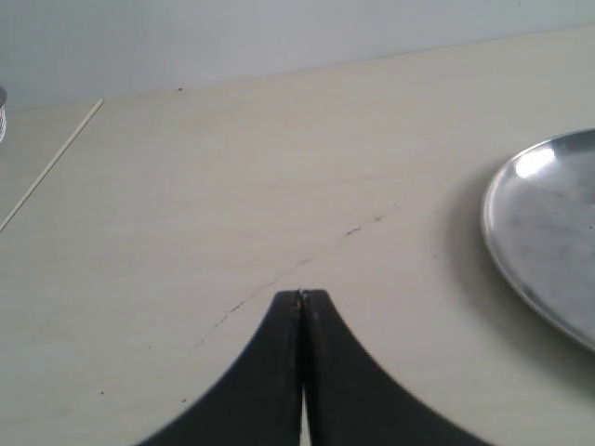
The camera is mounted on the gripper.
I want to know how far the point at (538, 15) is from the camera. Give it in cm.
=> about 60.7 cm
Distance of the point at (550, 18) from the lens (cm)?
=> about 60.8 cm
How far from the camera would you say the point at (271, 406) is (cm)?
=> about 6.8 cm
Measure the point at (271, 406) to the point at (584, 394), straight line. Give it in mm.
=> about 250 mm
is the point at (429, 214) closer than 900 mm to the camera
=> yes
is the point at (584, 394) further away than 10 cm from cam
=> yes
